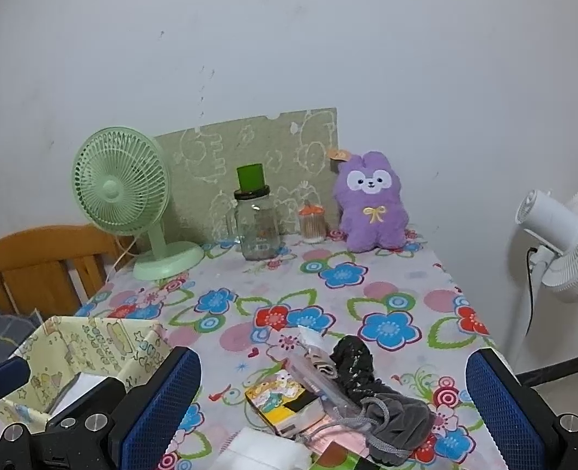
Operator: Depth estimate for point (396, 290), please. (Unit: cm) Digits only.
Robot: 49.3
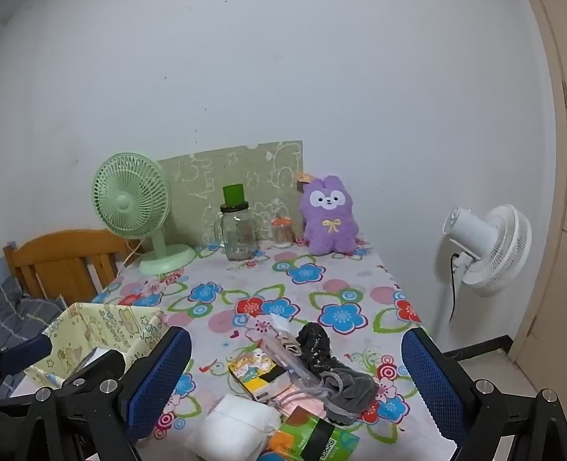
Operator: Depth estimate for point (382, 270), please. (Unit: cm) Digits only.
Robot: 54.7
